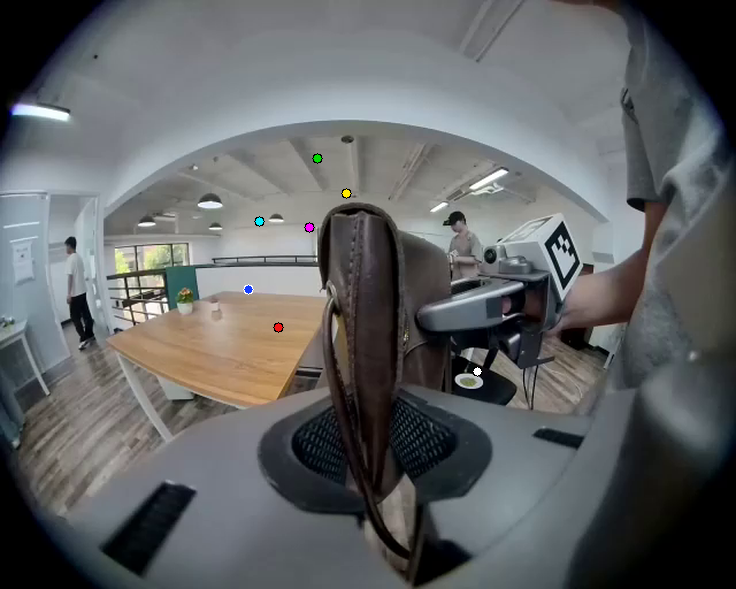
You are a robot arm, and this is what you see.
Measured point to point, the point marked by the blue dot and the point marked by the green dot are 4.28 metres apart.
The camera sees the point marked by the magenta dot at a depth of 5.80 metres.
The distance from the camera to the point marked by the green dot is 3.74 metres.
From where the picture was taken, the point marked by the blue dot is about 1.26 metres away.
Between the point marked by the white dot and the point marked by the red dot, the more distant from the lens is the point marked by the white dot.
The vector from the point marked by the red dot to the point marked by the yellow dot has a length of 6.03 metres.
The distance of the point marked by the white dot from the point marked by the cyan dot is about 7.44 metres.
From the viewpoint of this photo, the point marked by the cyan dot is 5.65 metres away.
